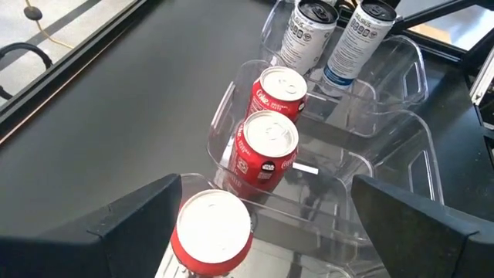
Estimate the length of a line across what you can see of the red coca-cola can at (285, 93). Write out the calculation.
Real size ≈ 6.0 cm
Opposite edges: (252, 90), (306, 96)
Size in the image = √((306 - 252)² + (96 - 90)²) = 54 px
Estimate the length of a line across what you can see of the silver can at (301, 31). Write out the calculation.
Real size ≈ 5.7 cm
Opposite edges: (288, 25), (326, 44)
Size in the image = √((326 - 288)² + (44 - 25)²) = 42 px
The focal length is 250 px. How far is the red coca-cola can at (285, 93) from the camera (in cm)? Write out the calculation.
Distance = focal length · real size / size in the image = 250 · 6.0 / 54 = 27.8 cm
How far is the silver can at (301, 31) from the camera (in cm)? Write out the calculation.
Distance = focal length · real size / size in the image = 250 · 5.7 / 42 = 33.9 cm
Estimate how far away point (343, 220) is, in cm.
34.0
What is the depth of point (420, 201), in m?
0.078
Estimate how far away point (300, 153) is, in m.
0.389
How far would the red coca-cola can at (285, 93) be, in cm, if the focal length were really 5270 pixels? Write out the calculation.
Distance = focal length · real size / size in the image = 5270 · 6.0 / 54 = 585.6 cm
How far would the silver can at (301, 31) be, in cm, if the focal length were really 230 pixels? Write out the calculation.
Distance = focal length · real size / size in the image = 230 · 5.7 / 42 = 31.2 cm
